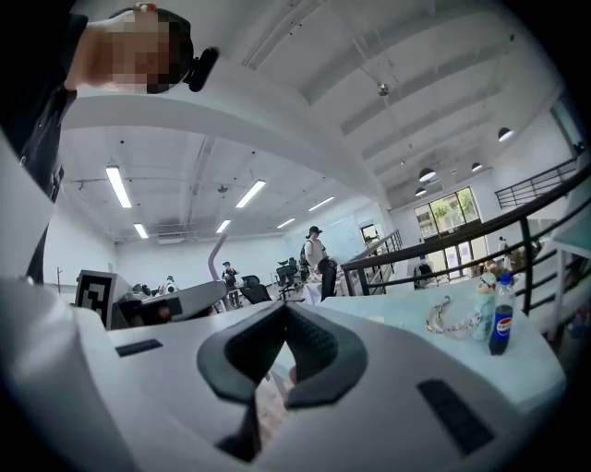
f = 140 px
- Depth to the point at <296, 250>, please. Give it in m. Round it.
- 6.10m
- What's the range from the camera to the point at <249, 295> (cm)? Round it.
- 209cm
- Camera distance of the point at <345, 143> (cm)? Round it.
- 315cm
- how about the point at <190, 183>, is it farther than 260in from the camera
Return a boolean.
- False
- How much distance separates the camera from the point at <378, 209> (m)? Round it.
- 4.90m
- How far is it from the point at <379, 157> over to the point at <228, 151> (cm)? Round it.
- 478cm
